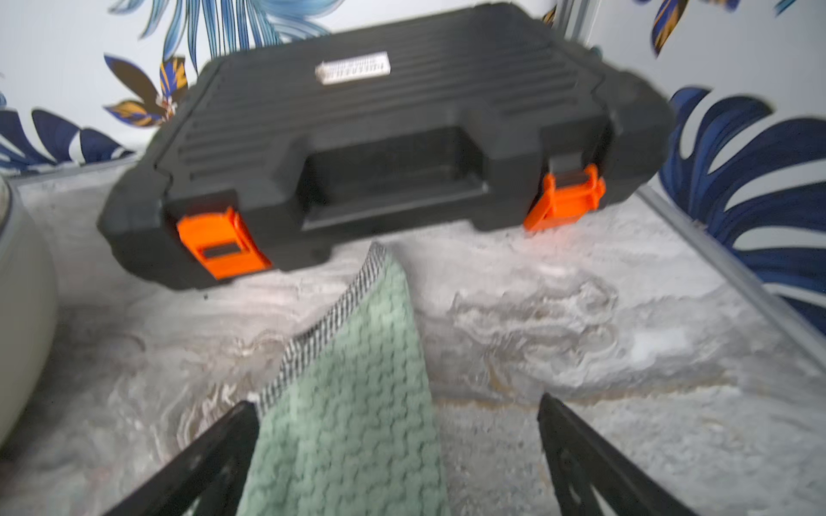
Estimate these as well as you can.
**Question:** how much further forward from fingertips to the cloth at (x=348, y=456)
**Answer:** 1.9 centimeters.

**Question:** To point the jaws dead-on at the cloth, how much should they move horizontally and vertically in the gripper's frame?
**Answer:** 2.5 centimeters to the left and 5.3 centimeters down.

